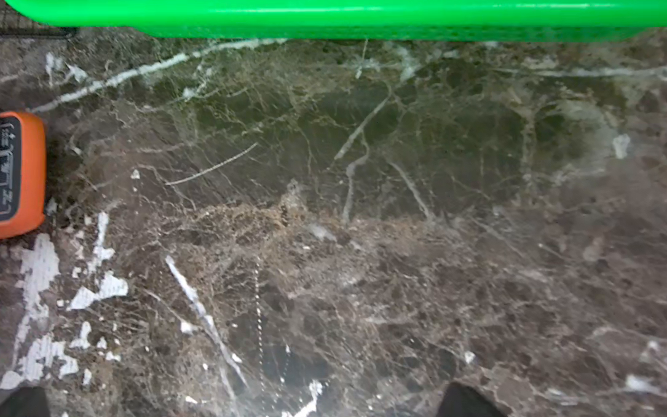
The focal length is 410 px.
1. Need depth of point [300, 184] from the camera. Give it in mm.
247
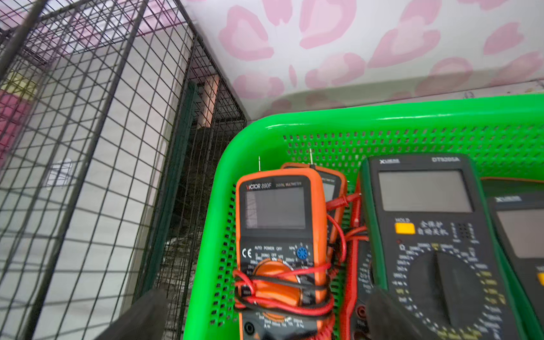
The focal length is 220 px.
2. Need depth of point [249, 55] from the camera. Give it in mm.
272
